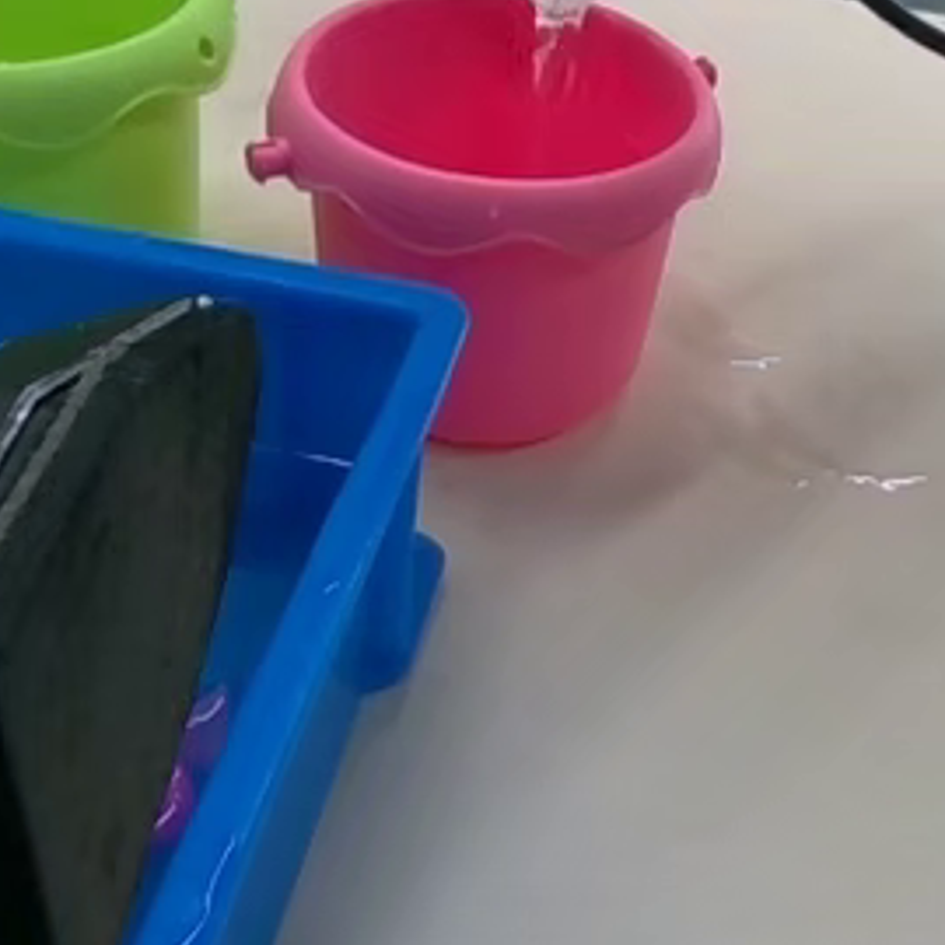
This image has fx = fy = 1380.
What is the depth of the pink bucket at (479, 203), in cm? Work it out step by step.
Actual size ≈ 10.2 cm
Edges: (266, 112), (658, 280)
Size in the image = √((658 − 266)² + (280 − 112)²) = 426 px
Distance from the camera = focal length × actual size ÷ size in the image = 1380 × 10.2 ÷ 426 = 33.0 cm
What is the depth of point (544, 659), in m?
0.31
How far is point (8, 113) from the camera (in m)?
0.30
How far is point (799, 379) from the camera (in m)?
0.41
